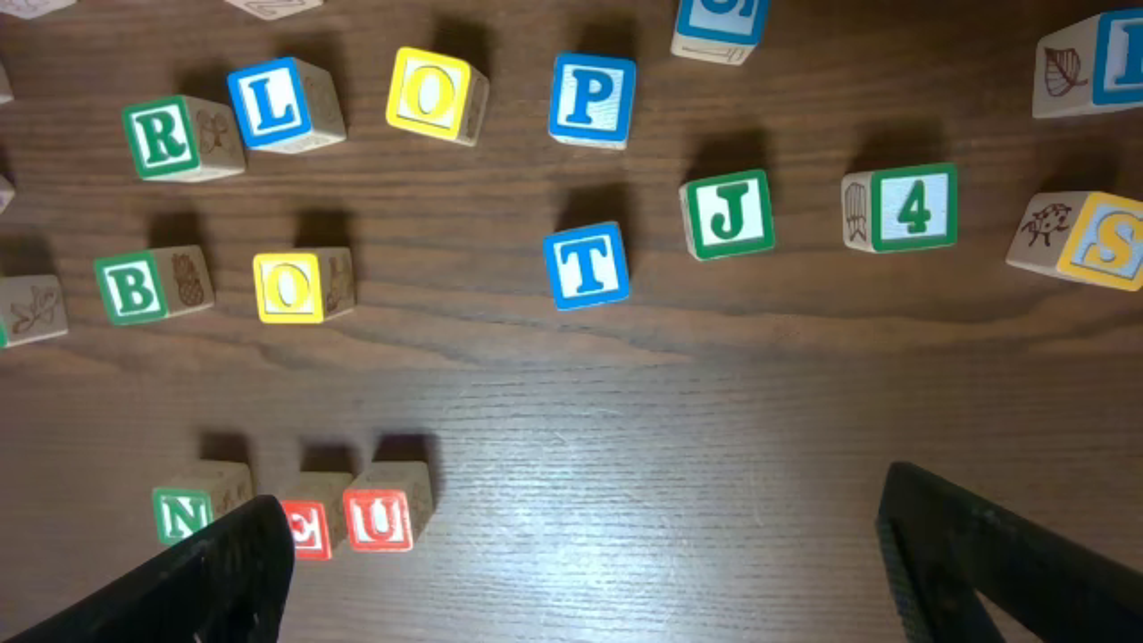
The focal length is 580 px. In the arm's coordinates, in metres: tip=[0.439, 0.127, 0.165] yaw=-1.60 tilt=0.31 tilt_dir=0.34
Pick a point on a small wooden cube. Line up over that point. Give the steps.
Small wooden cube: pixel (390, 508)
Spot straight below the gripper: (611, 342)
Offset right in the image ~ -0.097 m
Offset up in the image ~ -0.073 m
Image right, in the arm's axes = (cos(yaw), sin(yaw)) = (cos(-1.60), sin(-1.60)) = (-0.029, -1.000)
Image up, in the arm's axes = (-sin(yaw), cos(yaw)) = (1.000, -0.029)
Move = offset right * image right + offset up * image up = -0.097 * (-0.029, -1.000) + (-0.073) * (1.000, -0.029) = (-0.070, 0.099) m
New position = tip + move = (0.439, 0.127) + (-0.070, 0.099) = (0.369, 0.226) m
Length of the move = sqrt((-0.070)**2 + 0.099**2) = 0.121 m
Lined up before moving (within 0.02 m)? 0.121 >= 0.02, so no
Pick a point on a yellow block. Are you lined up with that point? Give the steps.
Yellow block: pixel (1101, 258)
Spot straight below the gripper: (611, 342)
Offset right in the image ~ 0.176 m
Offset up in the image ~ 0.041 m
Image right, in the arm's axes = (cos(yaw), sin(yaw)) = (cos(-1.60), sin(-1.60)) = (-0.029, -1.000)
Image up, in the arm's axes = (-sin(yaw), cos(yaw)) = (1.000, -0.029)
Move = offset right * image right + offset up * image up = 0.176 * (-0.029, -1.000) + 0.041 * (1.000, -0.029) = (0.036, -0.177) m
New position = tip + move = (0.439, 0.127) + (0.036, -0.177) = (0.475, -0.050) m
Length of the move = sqrt(0.036**2 + (-0.177)**2) = 0.181 m
Lined up (within 0.02 m)? 0.181 >= 0.02, so no
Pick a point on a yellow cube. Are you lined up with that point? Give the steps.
Yellow cube: pixel (438, 90)
Spot straight below the gripper: (611, 342)
Offset right in the image ~ -0.066 m
Offset up in the image ~ 0.103 m
Image right, in the arm's axes = (cos(yaw), sin(yaw)) = (cos(-1.60), sin(-1.60)) = (-0.029, -1.000)
Image up, in the arm's axes = (-sin(yaw), cos(yaw)) = (1.000, -0.029)
Move = offset right * image right + offset up * image up = -0.066 * (-0.029, -1.000) + 0.103 * (1.000, -0.029) = (0.105, 0.063) m
New position = tip + move = (0.439, 0.127) + (0.105, 0.063) = (0.544, 0.190) m
Length of the move = sqrt(0.105**2 + 0.063**2) = 0.122 m
Lined up (within 0.02 m)? 0.122 >= 0.02, so no
